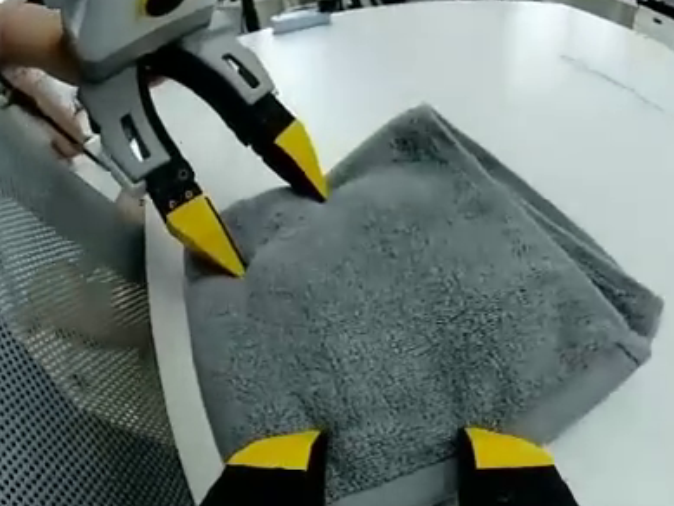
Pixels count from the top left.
From the camera's viewpoint, the farther of the towel at <413, 300> and the spot at <641, 158> is the spot at <641, 158>.
Depth comparison of the spot at <447, 484> and the spot at <486, 208>: the farther is the spot at <486, 208>.
The camera sees the spot at <300, 158> at a depth of 19.4 cm.
The picture puts the spot at <174, 350> at a depth of 17.6 cm.
The Euclidean distance from the spot at <227, 435> to the towel at <413, 300> measures 8.9 cm.
The range from the camera to the spot at <290, 321> is 14.7 cm.
